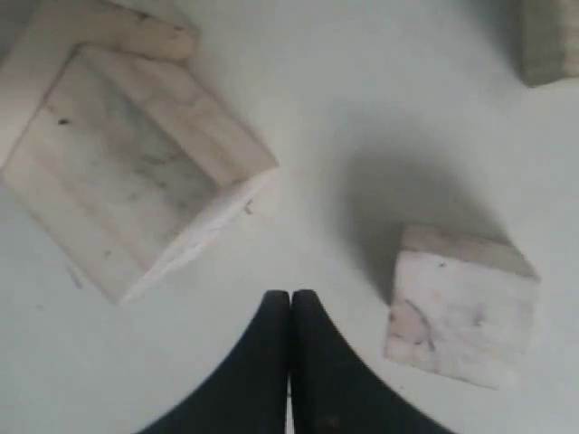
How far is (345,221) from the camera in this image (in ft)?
0.597

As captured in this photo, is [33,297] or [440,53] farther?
[33,297]

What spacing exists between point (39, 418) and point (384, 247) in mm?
229

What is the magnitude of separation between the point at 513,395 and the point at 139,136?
0.167 metres

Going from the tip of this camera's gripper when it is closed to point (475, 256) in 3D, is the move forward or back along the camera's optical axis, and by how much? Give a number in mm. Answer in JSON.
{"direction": "forward", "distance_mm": 23}

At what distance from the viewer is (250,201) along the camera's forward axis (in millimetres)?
190

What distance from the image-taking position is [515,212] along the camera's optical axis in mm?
162

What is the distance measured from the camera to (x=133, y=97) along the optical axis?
13.1cm

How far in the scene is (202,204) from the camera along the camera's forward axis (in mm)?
129

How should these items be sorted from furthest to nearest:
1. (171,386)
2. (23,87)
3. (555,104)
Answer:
1. (171,386)
2. (555,104)
3. (23,87)

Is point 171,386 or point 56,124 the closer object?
point 56,124

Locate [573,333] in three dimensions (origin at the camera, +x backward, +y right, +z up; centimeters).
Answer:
(-16.4, 10.4, -4.9)

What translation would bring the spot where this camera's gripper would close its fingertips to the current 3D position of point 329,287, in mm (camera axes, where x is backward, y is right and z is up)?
(-70, 18, -6)

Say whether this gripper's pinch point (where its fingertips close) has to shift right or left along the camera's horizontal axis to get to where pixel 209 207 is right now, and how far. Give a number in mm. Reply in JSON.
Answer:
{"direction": "left", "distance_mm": 23}

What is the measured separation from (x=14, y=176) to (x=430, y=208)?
146 millimetres

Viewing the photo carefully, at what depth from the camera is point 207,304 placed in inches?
8.29

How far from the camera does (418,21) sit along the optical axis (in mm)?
161

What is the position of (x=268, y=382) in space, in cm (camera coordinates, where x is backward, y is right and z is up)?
(-7.5, -0.3, -3.1)

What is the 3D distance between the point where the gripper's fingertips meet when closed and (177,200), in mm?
46

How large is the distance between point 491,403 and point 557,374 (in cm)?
2.7

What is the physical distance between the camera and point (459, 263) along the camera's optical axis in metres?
0.137

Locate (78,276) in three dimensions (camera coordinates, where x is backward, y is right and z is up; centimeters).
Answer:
(-23.2, -10.8, -4.0)

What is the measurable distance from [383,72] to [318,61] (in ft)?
0.082

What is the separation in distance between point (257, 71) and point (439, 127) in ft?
0.245

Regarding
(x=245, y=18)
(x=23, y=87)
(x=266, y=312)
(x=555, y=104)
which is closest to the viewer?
(x=266, y=312)

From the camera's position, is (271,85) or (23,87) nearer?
(23,87)

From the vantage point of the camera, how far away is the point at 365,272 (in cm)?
18.3
